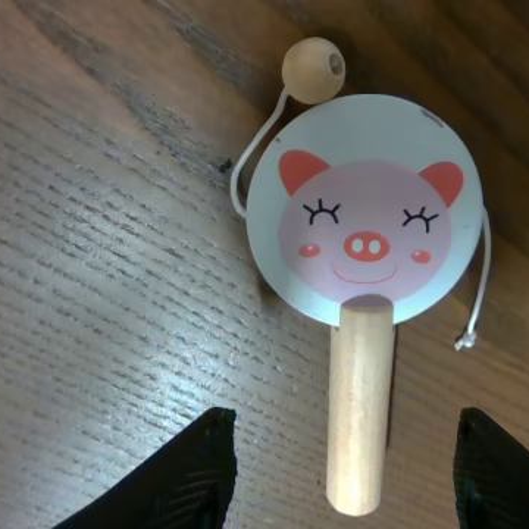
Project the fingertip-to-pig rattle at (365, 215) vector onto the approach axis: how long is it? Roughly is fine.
Around 2 cm
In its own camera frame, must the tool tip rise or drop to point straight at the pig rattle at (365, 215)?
Up
